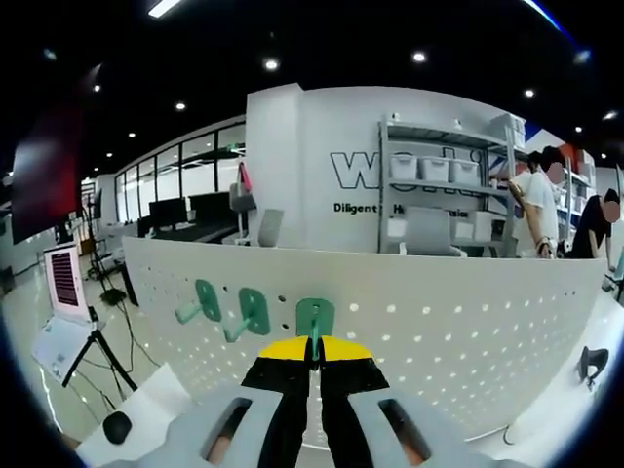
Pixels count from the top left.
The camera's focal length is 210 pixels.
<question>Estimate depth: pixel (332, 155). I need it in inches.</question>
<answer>Looks like 93.0 in.</answer>
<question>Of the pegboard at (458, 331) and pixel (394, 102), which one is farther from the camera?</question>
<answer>Pixel (394, 102) lies farther out.</answer>
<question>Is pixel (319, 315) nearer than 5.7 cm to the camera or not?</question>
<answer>No.</answer>
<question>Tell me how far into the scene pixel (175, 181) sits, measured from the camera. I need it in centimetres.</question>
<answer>The depth is 356.6 cm.</answer>
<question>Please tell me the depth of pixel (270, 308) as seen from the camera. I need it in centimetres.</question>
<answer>About 14.9 cm.</answer>
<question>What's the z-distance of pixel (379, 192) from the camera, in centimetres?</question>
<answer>It's roughly 235.0 cm from the lens.</answer>
